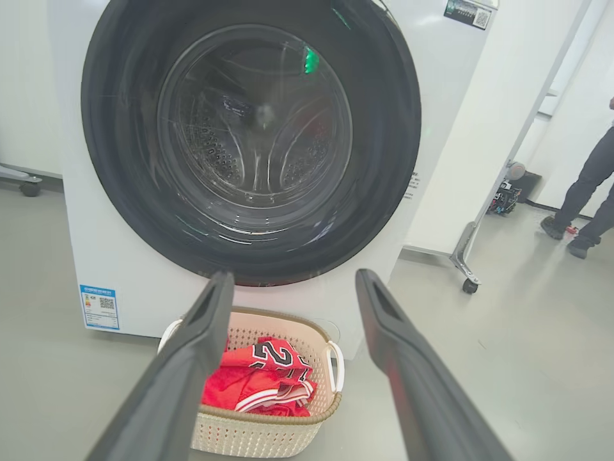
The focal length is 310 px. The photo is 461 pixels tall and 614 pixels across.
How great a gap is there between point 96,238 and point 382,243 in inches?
20.63

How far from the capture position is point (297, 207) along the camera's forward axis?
0.574 meters

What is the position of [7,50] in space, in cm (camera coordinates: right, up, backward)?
(-86.9, 52.9, -84.0)

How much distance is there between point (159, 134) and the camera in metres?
0.494

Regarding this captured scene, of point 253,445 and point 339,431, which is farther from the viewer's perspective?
point 339,431

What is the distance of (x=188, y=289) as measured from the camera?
58.7cm

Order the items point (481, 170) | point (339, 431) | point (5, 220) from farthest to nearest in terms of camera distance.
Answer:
point (481, 170), point (5, 220), point (339, 431)

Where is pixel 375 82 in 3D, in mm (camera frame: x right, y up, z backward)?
(101, 218, -473)

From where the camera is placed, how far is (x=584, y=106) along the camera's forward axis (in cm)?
305.3

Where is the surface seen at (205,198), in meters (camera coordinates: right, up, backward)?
(-0.177, 0.056, -0.545)

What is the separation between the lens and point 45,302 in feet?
2.012

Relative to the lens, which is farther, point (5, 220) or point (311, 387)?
point (5, 220)

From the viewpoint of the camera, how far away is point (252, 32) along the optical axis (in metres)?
0.460

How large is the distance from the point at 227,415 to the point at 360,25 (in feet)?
1.879

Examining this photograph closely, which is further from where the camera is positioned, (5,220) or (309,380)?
(5,220)

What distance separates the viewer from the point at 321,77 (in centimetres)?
49.8

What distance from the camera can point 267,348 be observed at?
567 millimetres

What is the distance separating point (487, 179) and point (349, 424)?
1.089 metres

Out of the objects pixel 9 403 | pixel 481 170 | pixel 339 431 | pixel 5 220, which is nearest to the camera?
pixel 9 403

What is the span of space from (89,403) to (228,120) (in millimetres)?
531

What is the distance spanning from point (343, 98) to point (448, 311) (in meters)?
0.996

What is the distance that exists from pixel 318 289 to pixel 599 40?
4021 mm

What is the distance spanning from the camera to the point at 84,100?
414mm
